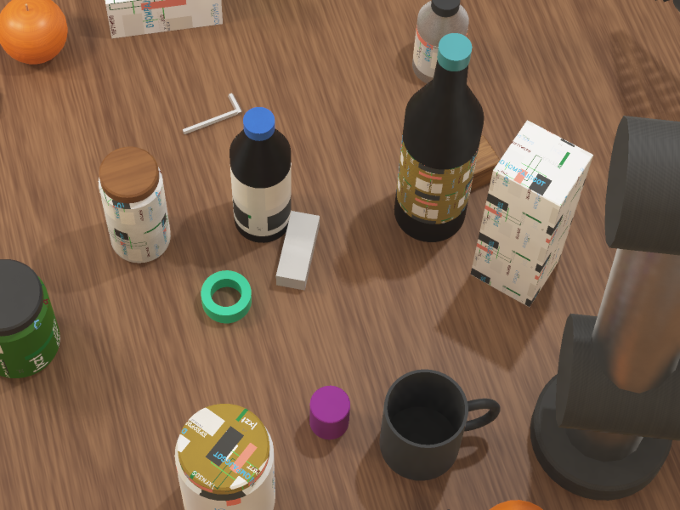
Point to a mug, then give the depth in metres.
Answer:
[427,422], 1.558 metres

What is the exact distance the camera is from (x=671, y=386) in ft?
4.516

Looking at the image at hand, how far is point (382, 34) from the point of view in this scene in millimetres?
1777

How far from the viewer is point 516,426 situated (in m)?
1.563

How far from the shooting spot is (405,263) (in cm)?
164.3

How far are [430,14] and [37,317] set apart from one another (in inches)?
20.55

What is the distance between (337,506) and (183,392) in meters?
0.194

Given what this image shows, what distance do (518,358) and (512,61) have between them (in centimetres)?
36.3

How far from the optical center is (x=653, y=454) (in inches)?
59.66

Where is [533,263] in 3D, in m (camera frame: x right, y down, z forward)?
(0.190, 0.009, 1.546)

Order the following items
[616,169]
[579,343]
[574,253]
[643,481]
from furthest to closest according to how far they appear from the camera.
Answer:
[574,253]
[643,481]
[579,343]
[616,169]

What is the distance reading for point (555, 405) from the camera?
1536 millimetres

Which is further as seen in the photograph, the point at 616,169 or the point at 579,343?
the point at 579,343

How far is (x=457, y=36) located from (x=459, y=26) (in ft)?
0.862

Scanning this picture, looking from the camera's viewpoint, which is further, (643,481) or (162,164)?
(162,164)

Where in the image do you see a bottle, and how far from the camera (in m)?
(431, 31), 1.669 m

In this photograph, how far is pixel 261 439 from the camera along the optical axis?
1.395 meters

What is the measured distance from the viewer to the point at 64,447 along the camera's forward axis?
154.1cm

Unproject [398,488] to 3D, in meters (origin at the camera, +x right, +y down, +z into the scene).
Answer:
(0.057, 0.227, 1.530)
